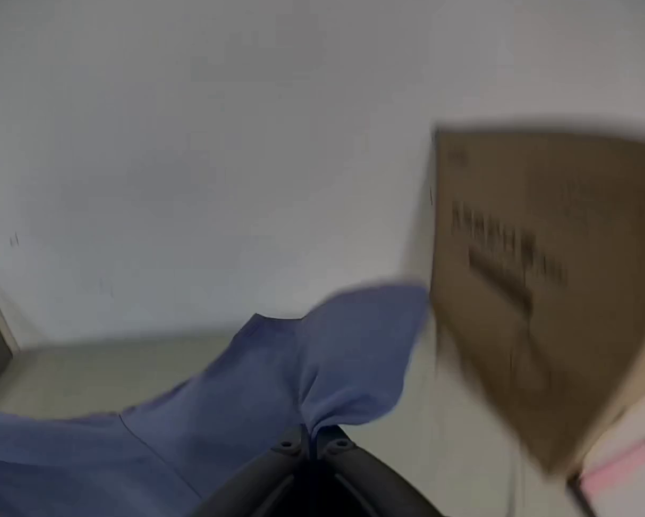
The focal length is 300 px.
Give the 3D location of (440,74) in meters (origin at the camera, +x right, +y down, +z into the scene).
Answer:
(0.283, -0.452, 0.620)

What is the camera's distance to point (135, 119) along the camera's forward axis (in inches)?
23.03

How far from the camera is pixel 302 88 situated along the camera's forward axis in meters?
0.61

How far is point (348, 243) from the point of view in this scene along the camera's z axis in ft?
2.50

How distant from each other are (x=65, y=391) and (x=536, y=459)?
3.223ft

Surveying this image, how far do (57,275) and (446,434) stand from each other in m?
1.08

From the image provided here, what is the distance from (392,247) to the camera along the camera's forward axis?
777 mm

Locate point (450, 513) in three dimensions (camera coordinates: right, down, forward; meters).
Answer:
(0.171, 0.313, 0.266)

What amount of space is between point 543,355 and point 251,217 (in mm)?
655

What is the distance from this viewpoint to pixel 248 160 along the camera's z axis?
0.66 metres

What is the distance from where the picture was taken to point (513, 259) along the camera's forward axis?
0.44 meters

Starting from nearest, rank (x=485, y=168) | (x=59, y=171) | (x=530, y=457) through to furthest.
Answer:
(x=530, y=457), (x=485, y=168), (x=59, y=171)

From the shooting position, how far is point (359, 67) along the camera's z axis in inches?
23.93

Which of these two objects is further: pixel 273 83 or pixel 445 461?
pixel 273 83

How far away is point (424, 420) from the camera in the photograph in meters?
0.42

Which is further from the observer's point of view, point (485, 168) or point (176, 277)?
point (176, 277)

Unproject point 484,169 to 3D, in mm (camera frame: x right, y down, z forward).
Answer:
(298, -171, 498)

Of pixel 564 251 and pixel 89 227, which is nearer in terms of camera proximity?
pixel 564 251

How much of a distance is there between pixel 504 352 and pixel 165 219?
0.79m

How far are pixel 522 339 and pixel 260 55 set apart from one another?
75.4cm

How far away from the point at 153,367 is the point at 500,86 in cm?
110.6

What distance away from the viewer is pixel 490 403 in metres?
0.43

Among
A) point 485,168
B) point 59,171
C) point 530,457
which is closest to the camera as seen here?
point 530,457
